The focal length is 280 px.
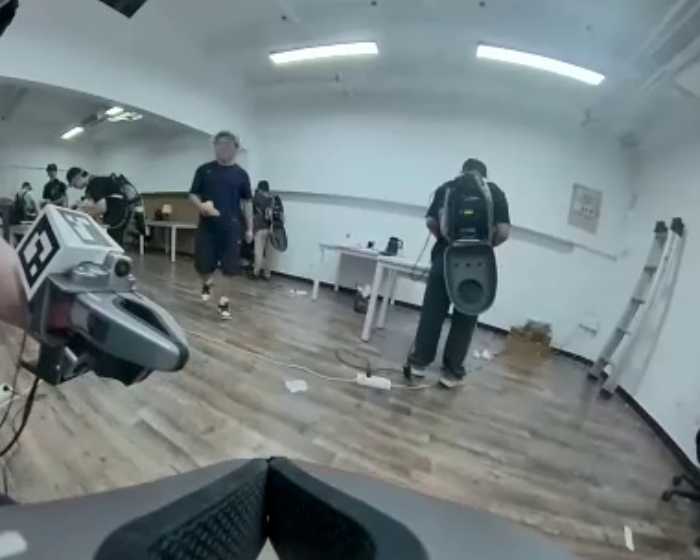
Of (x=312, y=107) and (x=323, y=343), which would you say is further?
(x=312, y=107)

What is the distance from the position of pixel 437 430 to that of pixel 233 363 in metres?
1.268

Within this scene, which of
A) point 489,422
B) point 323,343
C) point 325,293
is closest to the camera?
point 489,422

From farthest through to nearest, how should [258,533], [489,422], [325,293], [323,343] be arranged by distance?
[325,293], [323,343], [489,422], [258,533]

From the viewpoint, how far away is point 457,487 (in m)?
1.077

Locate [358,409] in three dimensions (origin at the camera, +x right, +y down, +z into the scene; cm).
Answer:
(6.9, 70.8, 144.7)

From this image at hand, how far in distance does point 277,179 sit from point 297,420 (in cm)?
400.5

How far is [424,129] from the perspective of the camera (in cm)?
389.8

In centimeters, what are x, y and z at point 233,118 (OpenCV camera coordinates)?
(-163.0, -252.7, 378.3)

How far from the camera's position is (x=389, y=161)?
4.033 m

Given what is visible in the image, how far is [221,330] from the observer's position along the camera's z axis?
1875 millimetres

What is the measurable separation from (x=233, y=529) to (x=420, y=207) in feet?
13.791

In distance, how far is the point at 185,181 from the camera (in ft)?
12.886

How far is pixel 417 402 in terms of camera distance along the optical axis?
170.1cm

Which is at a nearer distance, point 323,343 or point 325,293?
point 323,343

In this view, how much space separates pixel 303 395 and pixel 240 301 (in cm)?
149.0

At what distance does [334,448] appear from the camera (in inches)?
43.67

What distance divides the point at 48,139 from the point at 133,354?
569.6 cm

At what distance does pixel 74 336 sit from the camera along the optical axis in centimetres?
15.1

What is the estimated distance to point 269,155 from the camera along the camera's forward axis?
14.201 ft

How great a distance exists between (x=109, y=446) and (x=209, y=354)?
2.852ft

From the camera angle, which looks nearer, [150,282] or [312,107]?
[150,282]

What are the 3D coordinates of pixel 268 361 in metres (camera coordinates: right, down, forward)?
(-0.507, 0.516, 1.646)
